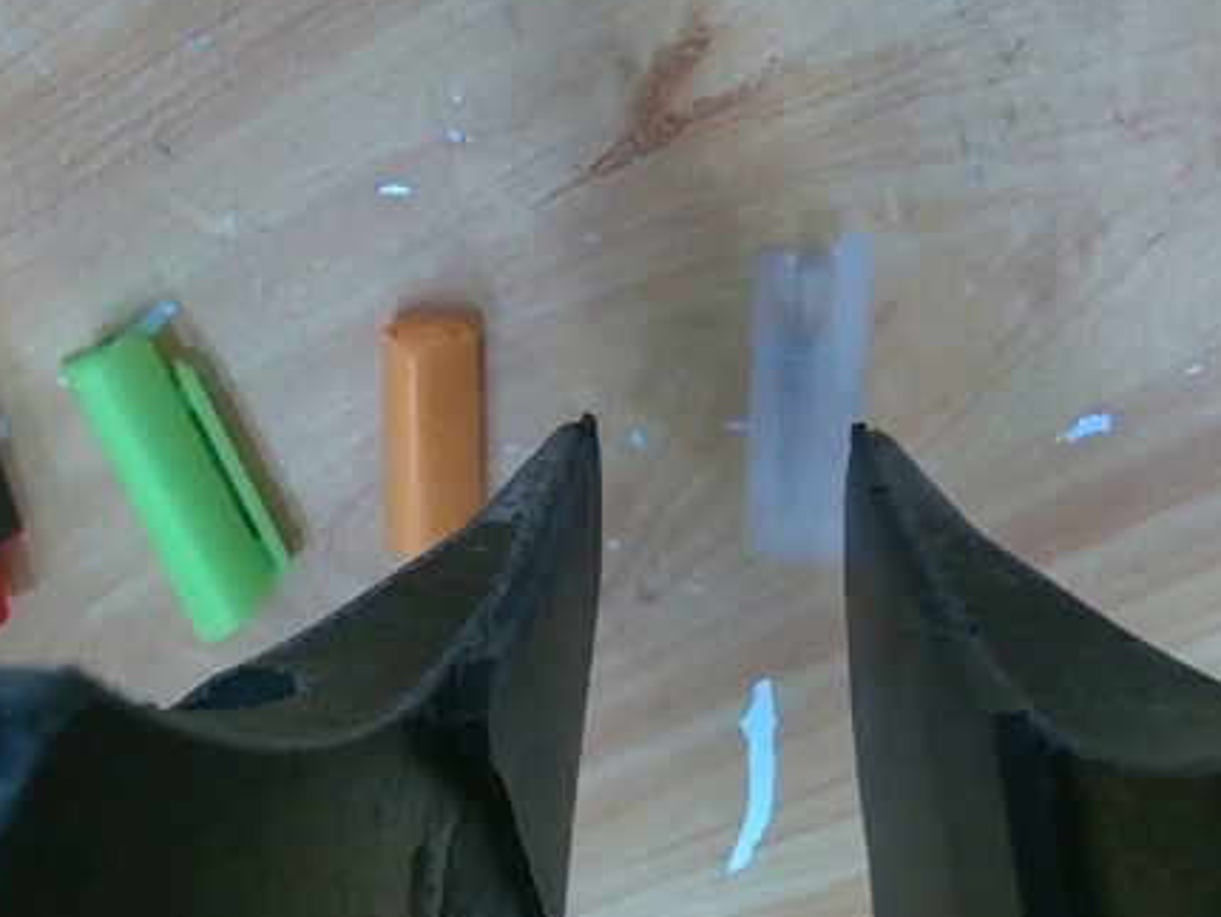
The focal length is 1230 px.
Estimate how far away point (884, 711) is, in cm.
11.0
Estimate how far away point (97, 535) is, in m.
0.169
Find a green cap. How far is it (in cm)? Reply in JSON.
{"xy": [143, 393], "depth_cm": 15.4}
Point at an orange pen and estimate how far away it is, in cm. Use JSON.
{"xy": [427, 344], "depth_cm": 15.4}
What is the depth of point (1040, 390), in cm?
16.3
